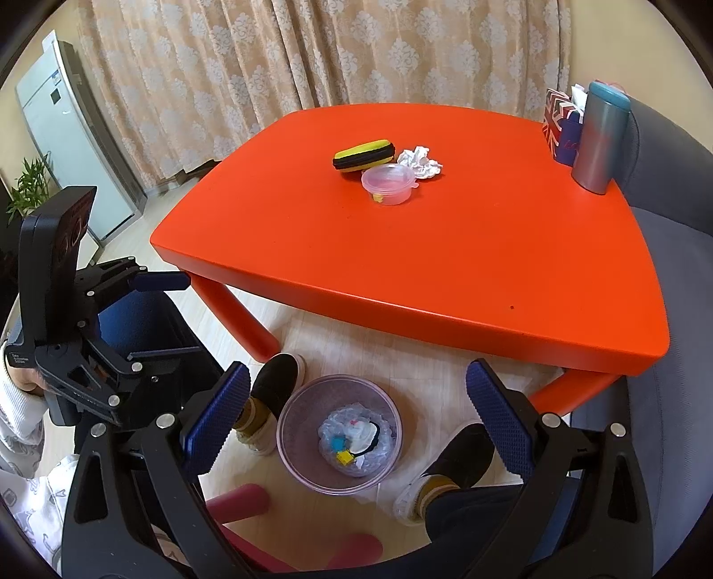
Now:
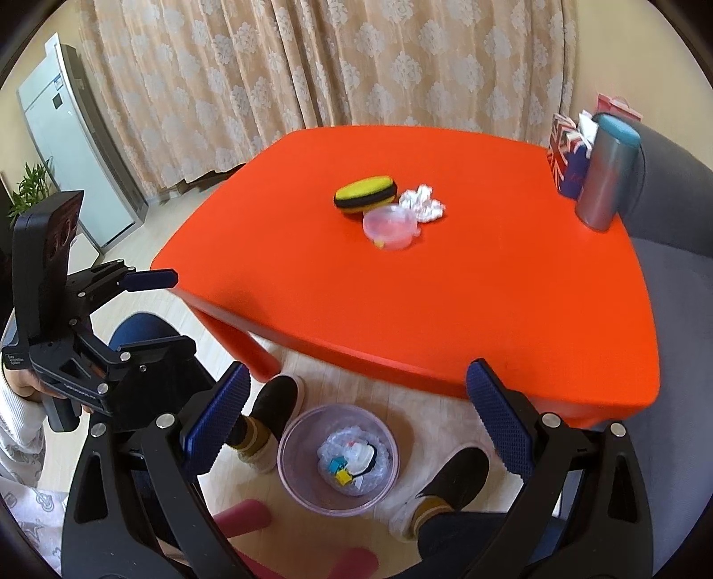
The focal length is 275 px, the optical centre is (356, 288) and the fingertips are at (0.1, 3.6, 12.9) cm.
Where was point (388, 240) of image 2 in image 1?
[387, 193]
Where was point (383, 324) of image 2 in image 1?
[385, 268]
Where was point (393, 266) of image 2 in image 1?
[392, 219]
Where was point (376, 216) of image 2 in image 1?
[374, 173]
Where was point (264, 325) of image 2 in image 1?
[260, 277]
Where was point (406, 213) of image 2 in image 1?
[404, 170]
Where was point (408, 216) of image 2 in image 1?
[406, 173]
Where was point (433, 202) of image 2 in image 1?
[430, 162]
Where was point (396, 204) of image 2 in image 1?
[394, 163]
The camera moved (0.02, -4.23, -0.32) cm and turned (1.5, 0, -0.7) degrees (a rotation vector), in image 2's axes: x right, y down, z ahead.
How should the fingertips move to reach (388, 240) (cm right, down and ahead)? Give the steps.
Match in image 1: (387, 193)
Lens distortion: too large to triangulate
Estimated depth ~ 28.2 cm
Right of the camera = (x - centre x) * depth / focal length = (388 - 356) * 28.2 / 275 = 3.3 cm
Down from the camera = (y - centre y) * depth / focal length = (240 - 288) * 28.2 / 275 = -4.9 cm
From the fingertips = (right, down, depth) - fingertips = (3.3, -4.9, 28.2) - (0.1, 3.6, 12.9) = (3.2, -8.5, 15.3) cm
Between the fingers? no
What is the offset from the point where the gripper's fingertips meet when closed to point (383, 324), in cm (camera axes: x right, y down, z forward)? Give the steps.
Match in image 1: (385, 268)
Lens distortion: small
Corrected for the turn = (385, 268) rotated by (-1.5, 0, 0.7) degrees = (385, 276)
Parallax in y = 276 - 324 = -48 px
Pixels from centre = 276 - 288 = -12 px
Depth = (focal length * move down - pixels from centre * move ahead) / parallax = (275 * (-4.23) - (-12) * (-0.32)) / (-48) = (-1163.25 - 3.84) / (-48) = -1167.09 / (-48) = 24.3 cm
Right of the camera = (x - centre x) * depth / focal length = (383 - 356) * 24.3 / 275 = 2.4 cm
Down from the camera = (y - centre y) * depth / focal length = (324 - 288) * 24.3 / 275 = 3.2 cm
From the fingertips = (right, down, depth) - fingertips = (2.4, 3.2, 24.3) - (0.1, 3.6, 12.9) = (2.3, -0.4, 11.4) cm
Between the fingers? no
